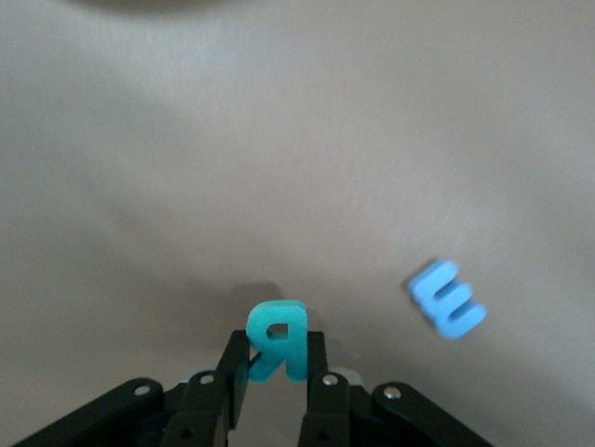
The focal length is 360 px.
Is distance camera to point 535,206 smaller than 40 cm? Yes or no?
Yes.
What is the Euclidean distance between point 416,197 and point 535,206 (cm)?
6.2 cm.
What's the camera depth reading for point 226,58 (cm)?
15.9 cm.
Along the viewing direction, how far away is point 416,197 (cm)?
17.3 cm.
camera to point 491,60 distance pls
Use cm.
16.8 cm.
